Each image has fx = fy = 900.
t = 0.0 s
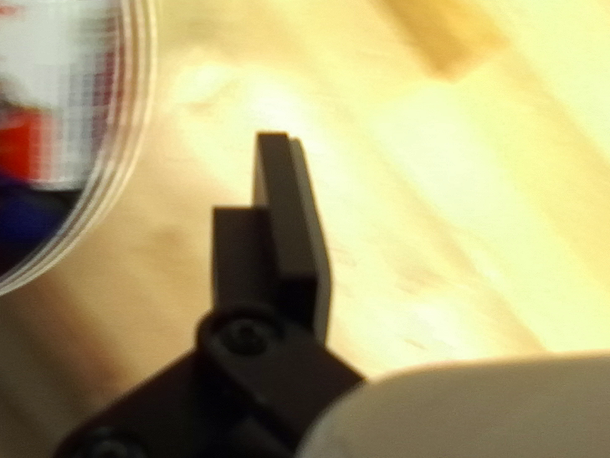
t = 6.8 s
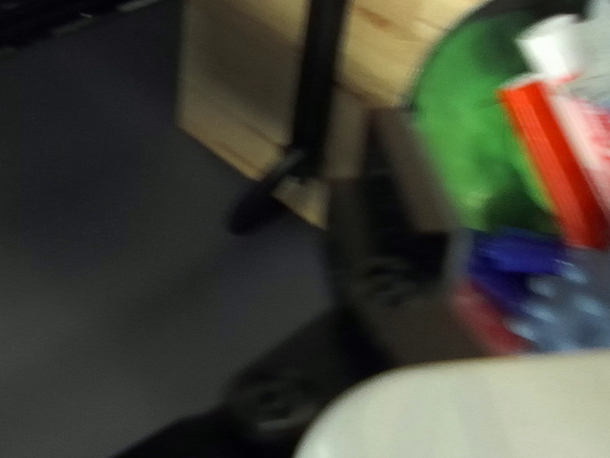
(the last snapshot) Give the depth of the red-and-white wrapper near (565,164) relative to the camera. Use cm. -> Looks like 33.1 cm.
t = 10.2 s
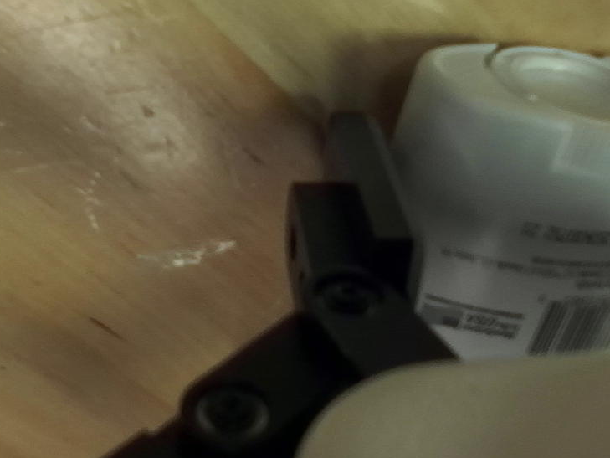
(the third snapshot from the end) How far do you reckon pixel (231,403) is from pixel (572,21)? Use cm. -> approx 32.0 cm
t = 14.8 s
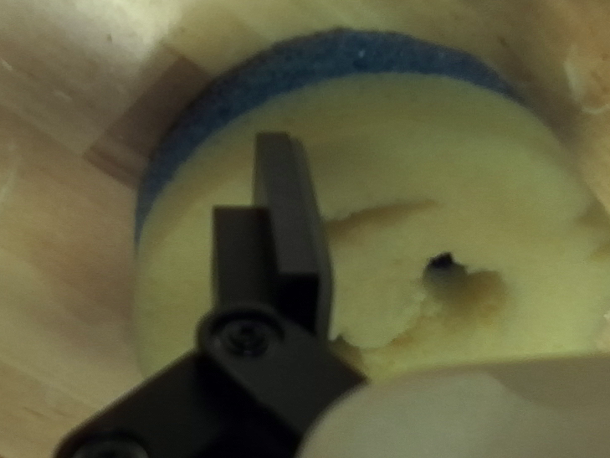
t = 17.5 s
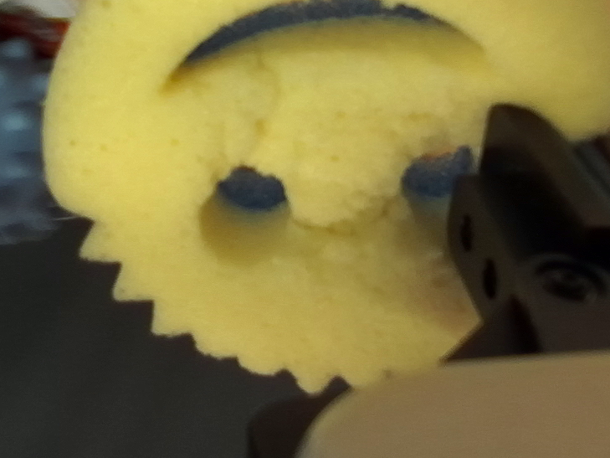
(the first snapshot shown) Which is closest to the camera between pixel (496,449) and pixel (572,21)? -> The closer one is pixel (496,449).
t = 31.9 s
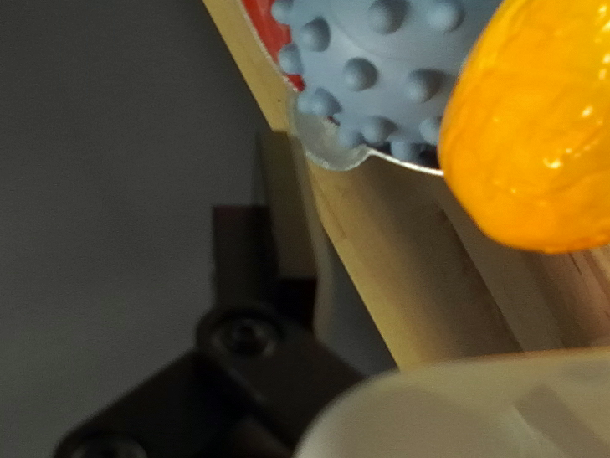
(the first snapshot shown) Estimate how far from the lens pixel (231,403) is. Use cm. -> Roughly 10.0 cm from the viewpoint.
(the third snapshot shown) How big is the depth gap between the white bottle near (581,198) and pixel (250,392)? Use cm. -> That's about 3.7 cm.
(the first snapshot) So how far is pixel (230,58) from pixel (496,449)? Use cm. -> I get 34.9 cm.
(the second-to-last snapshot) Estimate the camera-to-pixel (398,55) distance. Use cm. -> It's about 14.7 cm away.
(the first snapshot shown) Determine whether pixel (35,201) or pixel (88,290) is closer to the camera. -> It looks like pixel (35,201) is nearer.
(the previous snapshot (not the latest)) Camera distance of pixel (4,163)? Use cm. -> About 28.0 cm.
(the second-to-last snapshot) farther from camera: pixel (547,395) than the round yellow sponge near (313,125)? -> Nope.
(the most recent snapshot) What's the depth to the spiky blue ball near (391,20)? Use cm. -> Estimated at 22.1 cm.
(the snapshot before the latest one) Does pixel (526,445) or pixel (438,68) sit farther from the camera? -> The farther one is pixel (438,68).
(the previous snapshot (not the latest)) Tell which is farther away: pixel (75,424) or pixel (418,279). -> Pixel (75,424), I'd say.
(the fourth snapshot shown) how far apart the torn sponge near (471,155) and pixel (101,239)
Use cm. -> It comes to 9.5 cm.
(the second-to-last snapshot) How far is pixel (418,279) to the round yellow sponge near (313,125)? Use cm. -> Best guess: 3.6 cm.
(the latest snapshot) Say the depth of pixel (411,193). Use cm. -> Close to 49.4 cm.
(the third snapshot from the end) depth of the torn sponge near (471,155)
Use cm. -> About 17.0 cm from the camera.
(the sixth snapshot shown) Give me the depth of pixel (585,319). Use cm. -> 44.9 cm or so.
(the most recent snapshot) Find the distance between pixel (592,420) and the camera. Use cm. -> It's about 7.8 cm away.
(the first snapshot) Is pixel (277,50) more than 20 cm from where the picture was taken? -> Yep.
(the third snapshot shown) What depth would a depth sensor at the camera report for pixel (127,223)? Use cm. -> 16.9 cm.
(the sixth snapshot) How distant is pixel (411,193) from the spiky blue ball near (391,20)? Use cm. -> They're about 27.7 cm apart.
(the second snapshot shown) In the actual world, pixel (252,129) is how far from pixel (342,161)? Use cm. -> Approximately 9.2 cm.
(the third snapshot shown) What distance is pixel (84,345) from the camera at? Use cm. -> The camera is 18.7 cm from pixel (84,345).
